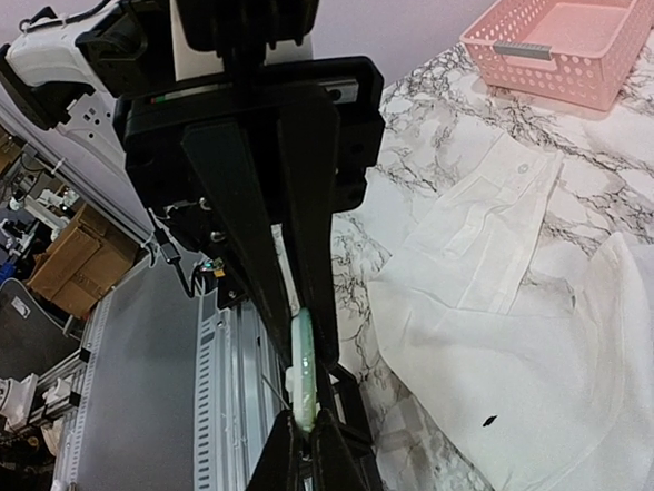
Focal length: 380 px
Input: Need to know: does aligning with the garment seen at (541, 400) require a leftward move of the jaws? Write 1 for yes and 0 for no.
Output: 0
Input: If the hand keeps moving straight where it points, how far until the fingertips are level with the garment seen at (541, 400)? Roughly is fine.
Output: About 6 cm, forward only.
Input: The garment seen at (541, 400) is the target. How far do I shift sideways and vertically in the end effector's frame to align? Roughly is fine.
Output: It's 15 cm right and 9 cm down.
